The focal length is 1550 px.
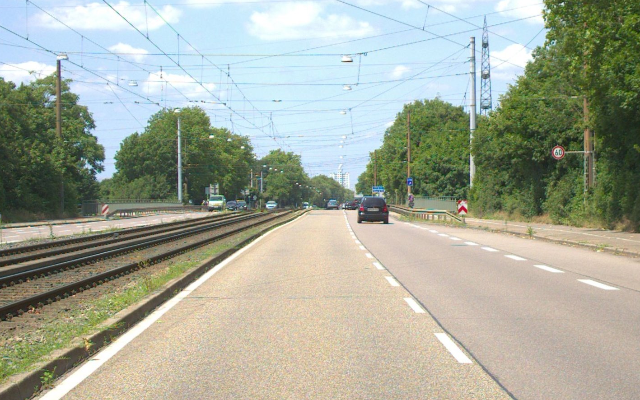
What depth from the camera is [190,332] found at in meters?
17.0

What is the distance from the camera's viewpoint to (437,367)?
13672 mm

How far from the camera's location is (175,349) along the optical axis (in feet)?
49.8

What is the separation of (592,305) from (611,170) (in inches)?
1720

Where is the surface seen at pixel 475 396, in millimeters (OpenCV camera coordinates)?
(1176, 1475, 11684)

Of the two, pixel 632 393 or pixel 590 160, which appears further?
pixel 590 160

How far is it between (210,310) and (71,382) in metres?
7.54

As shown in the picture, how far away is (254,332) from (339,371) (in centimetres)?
399

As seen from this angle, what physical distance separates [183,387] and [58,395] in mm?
1015

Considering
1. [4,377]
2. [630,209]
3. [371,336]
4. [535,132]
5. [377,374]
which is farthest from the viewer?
[535,132]

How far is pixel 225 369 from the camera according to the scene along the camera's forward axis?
13447mm

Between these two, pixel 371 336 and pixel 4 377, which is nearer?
pixel 4 377

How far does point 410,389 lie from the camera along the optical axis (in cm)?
1221

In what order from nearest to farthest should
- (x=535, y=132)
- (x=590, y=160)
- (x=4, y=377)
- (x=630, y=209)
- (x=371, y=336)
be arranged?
(x=4, y=377) < (x=371, y=336) < (x=630, y=209) < (x=590, y=160) < (x=535, y=132)

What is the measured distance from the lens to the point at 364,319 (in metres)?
18.8

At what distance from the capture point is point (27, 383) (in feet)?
36.9

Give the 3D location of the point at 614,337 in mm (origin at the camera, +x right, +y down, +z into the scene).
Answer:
(3186, 1473, 16672)

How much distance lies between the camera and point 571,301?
73.2 ft

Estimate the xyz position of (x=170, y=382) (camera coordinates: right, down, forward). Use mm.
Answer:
(-1206, 1462, 12489)

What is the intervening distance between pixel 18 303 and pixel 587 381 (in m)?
11.3

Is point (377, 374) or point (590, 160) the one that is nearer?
point (377, 374)

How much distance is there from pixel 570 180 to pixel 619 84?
23134mm

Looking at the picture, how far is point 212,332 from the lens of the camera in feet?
56.0
